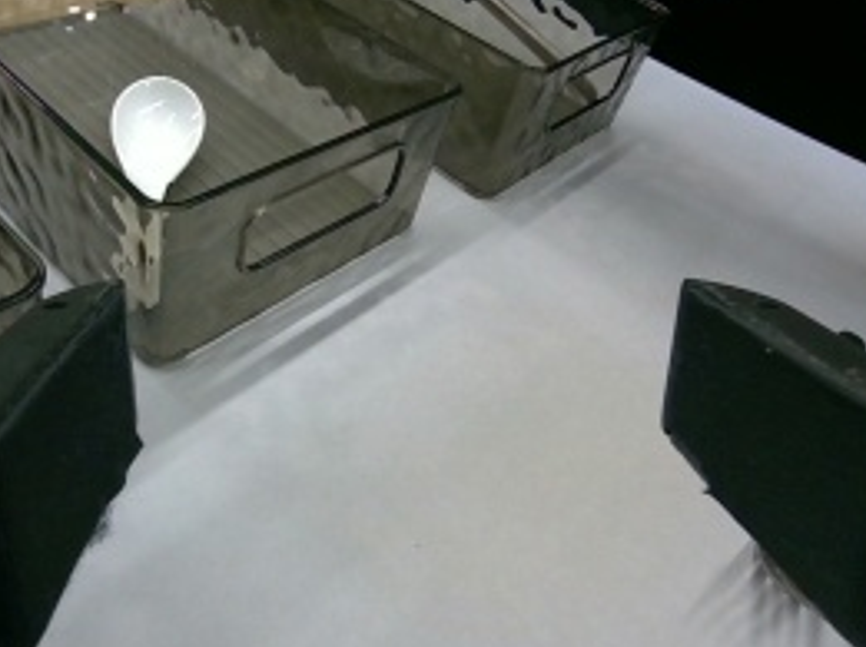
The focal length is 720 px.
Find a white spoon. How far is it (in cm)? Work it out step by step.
Position in the image: (157, 111)
Opposite edges: (117, 104), (192, 159)
Size in the image = sqrt((192 - 117)**2 + (159 - 104)**2) = 93 px
Actual size ~ 4.5 cm
Distance = focal length * actual size / size in the image = 720 * 4.5 / 93 = 34.8 cm
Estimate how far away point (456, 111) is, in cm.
36.1
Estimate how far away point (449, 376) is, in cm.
28.3
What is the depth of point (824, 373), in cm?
7.0
